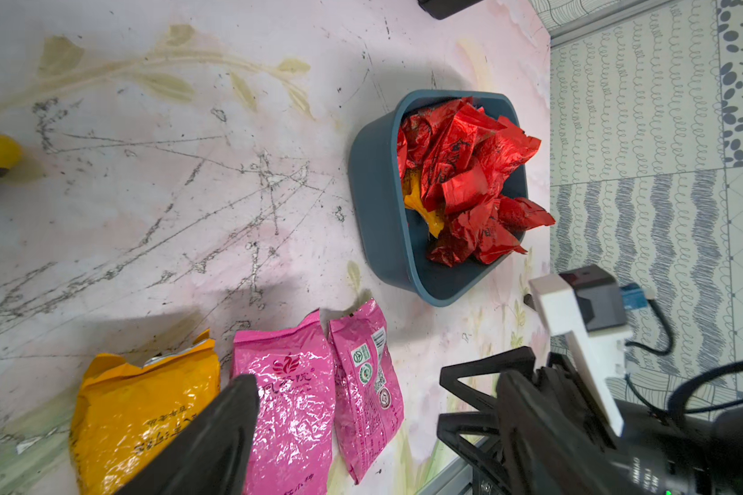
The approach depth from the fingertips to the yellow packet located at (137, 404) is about 0.9 in.
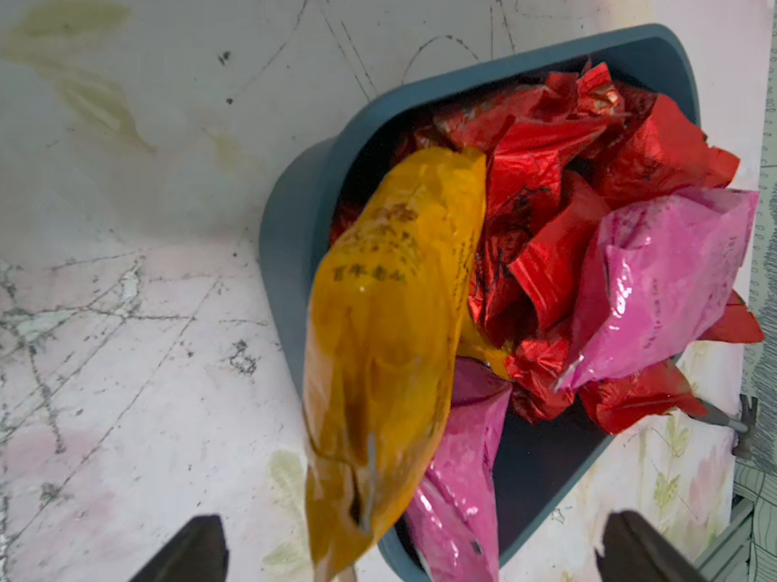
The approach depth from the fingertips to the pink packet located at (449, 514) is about 1.2 in.
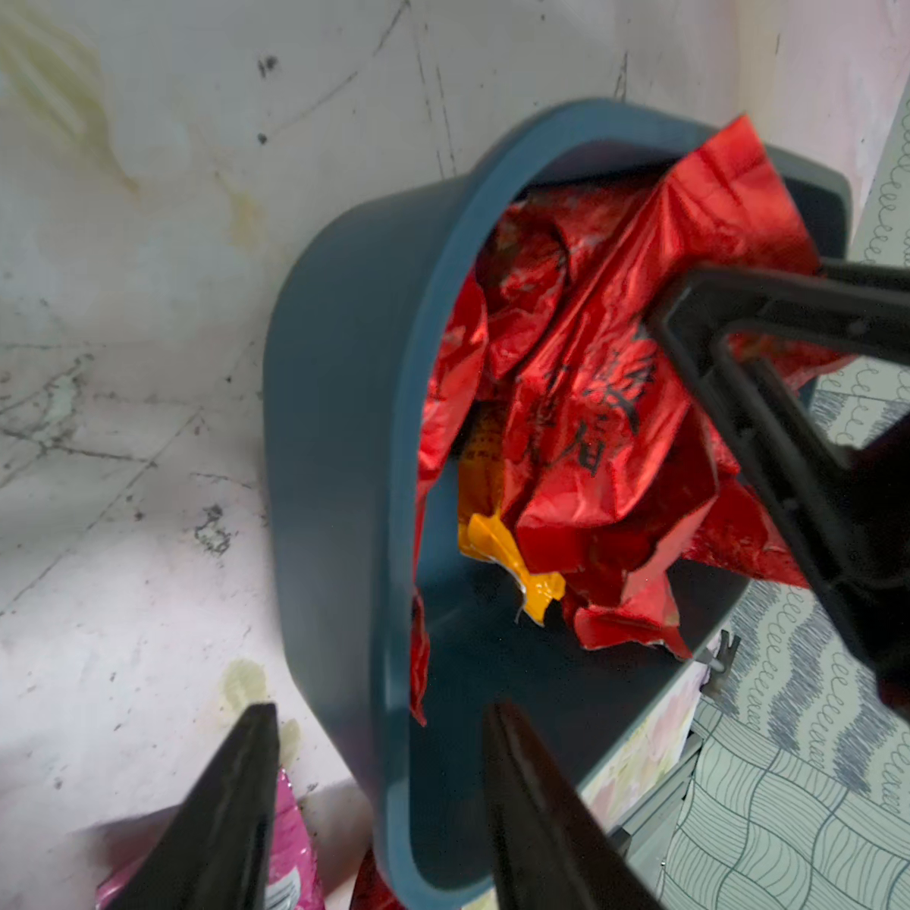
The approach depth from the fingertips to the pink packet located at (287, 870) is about 0.6 in.
